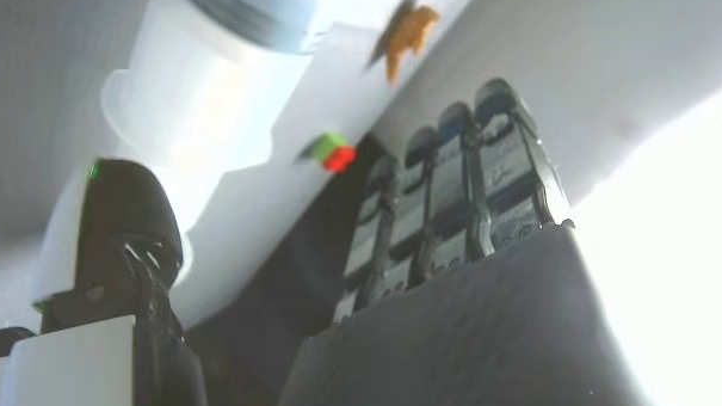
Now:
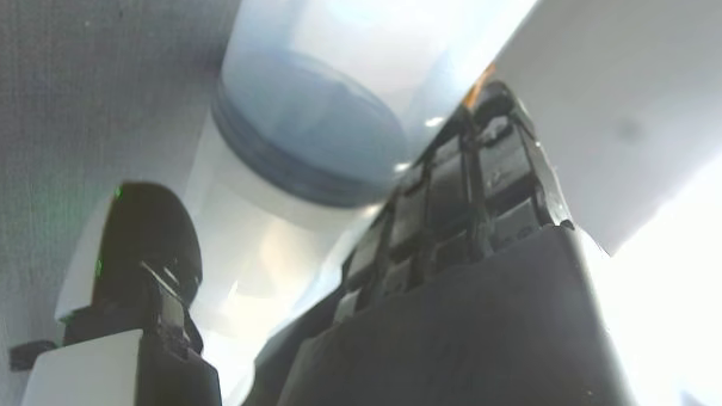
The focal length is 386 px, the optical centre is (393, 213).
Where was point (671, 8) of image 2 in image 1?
[611, 3]
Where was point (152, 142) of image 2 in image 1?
out of view
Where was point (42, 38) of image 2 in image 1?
out of view
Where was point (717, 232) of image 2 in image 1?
[644, 215]
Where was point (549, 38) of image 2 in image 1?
[506, 22]
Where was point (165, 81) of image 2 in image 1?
out of view
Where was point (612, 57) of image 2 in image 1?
[560, 44]
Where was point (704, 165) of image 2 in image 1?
[635, 151]
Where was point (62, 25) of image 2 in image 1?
out of view
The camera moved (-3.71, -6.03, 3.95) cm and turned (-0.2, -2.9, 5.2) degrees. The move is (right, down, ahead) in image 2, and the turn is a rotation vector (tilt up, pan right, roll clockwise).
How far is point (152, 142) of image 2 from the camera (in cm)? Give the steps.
In image 1: out of view, so can't triangulate
Estimated depth ≈ 12.6 cm
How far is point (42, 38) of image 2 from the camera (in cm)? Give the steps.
In image 1: out of view, so can't triangulate
Estimated depth ≈ 8.2 cm
